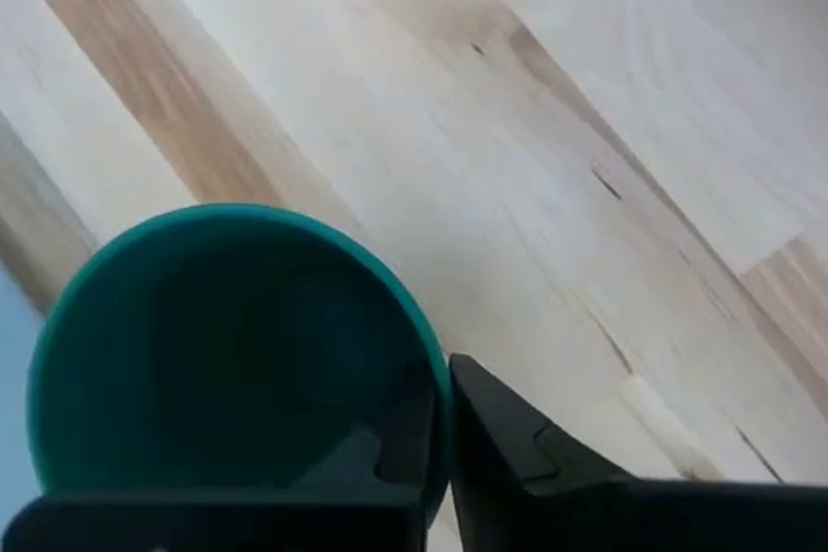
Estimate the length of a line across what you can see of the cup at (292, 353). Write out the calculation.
Physical span ≈ 7.7 cm
Edges: (37, 342), (444, 361)
Apparent span = √((444 − 37)² + (361 − 342)²) = 407 px
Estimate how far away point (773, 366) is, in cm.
18.3
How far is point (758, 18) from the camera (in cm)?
18.2
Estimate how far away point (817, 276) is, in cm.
18.0
